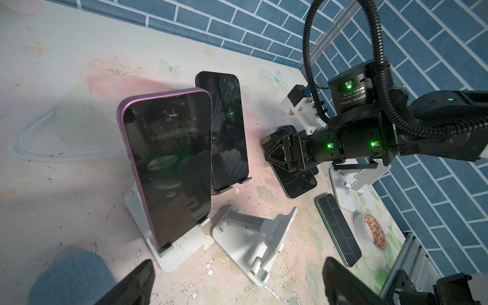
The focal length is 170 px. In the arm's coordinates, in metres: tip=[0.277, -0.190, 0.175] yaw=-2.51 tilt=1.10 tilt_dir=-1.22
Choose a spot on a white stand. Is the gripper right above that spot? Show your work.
White stand: at (248, 248)
Going straight down, the gripper lands at: (172, 276)
Offset right in the image ≈ 0.112 m
Offset up in the image ≈ 0.037 m
Image right, in the arm's axes = (cos(yaw), sin(yaw)) = (cos(-2.51), sin(-2.51)) = (-0.807, -0.590)
Image up, in the arm's axes = (-sin(yaw), cos(yaw)) = (0.590, -0.807)
Move = offset right × image right + offset up × image up = 0.112 × (-0.807, -0.590) + 0.037 × (0.590, -0.807) = (-0.069, -0.096) m
Goal = tip + move = (0.277, -0.190) + (-0.069, -0.096) = (0.208, -0.286) m
Length of the move = √((-0.069)² + (-0.096)²) = 0.118 m
Lined up (within 0.02 m)? 0.118 ≥ 0.02, so no
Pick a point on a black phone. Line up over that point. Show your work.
Black phone: at (221, 84)
Going straight down, the gripper lands at: (172, 276)
Offset right in the image ≈ -0.001 m
Offset up in the image ≈ 0.207 m
Image right, in the arm's axes = (cos(yaw), sin(yaw)) = (cos(-2.51), sin(-2.51)) = (-0.807, -0.590)
Image up, in the arm's axes = (-sin(yaw), cos(yaw)) = (0.590, -0.807)
Move = offset right × image right + offset up × image up = -0.001 × (-0.807, -0.590) + 0.207 × (0.590, -0.807) = (0.123, -0.166) m
Goal = tip + move = (0.277, -0.190) + (0.123, -0.166) = (0.400, -0.356) m
Length of the move = √(0.123² + (-0.166)²) = 0.207 m
Lined up before the move (within 0.02 m)? 0.207 ≥ 0.02, so no
